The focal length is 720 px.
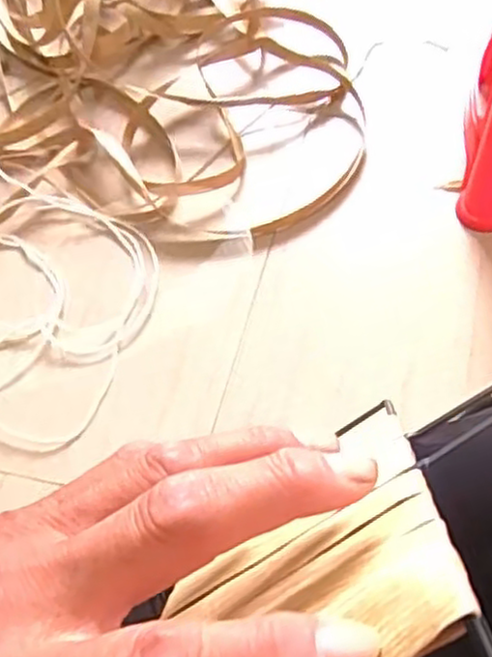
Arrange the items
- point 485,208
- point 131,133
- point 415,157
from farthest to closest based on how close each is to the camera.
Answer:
point 131,133
point 415,157
point 485,208

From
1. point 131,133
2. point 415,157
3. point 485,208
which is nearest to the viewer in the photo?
point 485,208

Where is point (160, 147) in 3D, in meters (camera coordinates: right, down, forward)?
(-0.119, -0.265, 1.120)

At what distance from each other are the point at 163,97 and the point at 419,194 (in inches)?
16.04

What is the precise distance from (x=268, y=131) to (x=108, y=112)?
24.2 centimetres

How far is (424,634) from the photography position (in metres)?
0.146

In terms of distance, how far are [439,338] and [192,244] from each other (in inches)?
14.27

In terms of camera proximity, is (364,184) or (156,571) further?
(364,184)

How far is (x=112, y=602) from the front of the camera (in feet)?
0.565

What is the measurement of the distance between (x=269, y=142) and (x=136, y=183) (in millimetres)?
204

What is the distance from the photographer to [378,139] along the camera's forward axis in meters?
1.061

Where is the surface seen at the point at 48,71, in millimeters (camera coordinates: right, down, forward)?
(-295, -391, 1201)

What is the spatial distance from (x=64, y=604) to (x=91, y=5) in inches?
45.92

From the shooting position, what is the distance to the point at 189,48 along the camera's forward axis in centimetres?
119.4

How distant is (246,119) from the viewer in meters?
1.091

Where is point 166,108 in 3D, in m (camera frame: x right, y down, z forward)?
(-0.110, -0.321, 1.119)

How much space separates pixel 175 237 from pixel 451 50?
1.636ft

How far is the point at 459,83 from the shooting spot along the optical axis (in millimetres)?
1057

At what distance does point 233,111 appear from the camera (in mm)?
1091

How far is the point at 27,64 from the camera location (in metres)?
1.212

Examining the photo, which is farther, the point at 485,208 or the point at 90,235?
the point at 90,235

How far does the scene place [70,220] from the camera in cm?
106.2

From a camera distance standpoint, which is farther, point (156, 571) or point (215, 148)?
point (215, 148)
